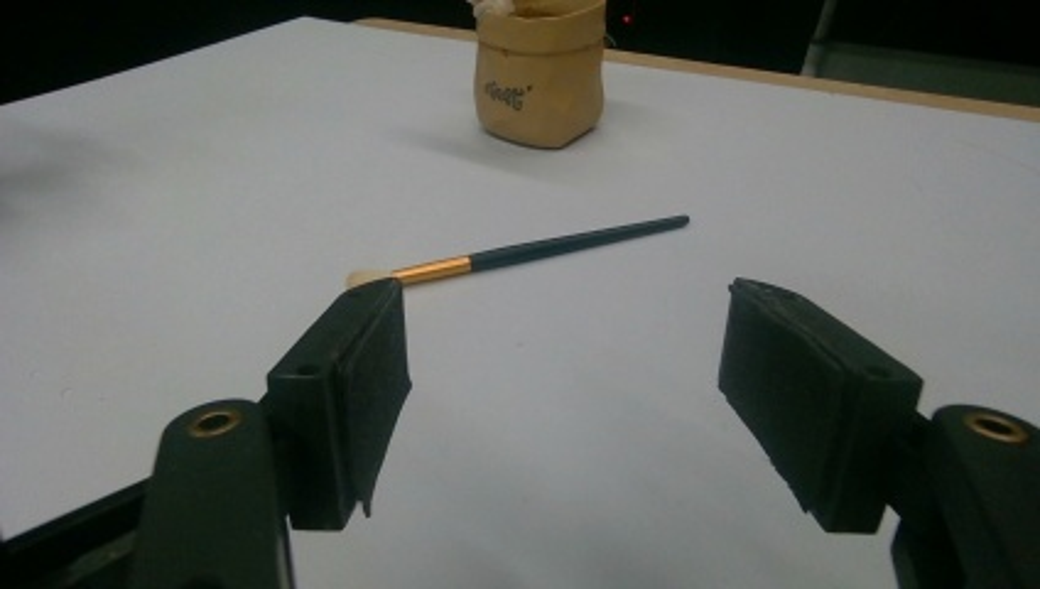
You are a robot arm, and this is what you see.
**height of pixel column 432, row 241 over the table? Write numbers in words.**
Zero centimetres

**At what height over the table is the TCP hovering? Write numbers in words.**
Seven centimetres

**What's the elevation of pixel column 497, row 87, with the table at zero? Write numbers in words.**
Four centimetres

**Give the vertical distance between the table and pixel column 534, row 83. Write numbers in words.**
Four centimetres

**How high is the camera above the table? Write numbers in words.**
Fifteen centimetres

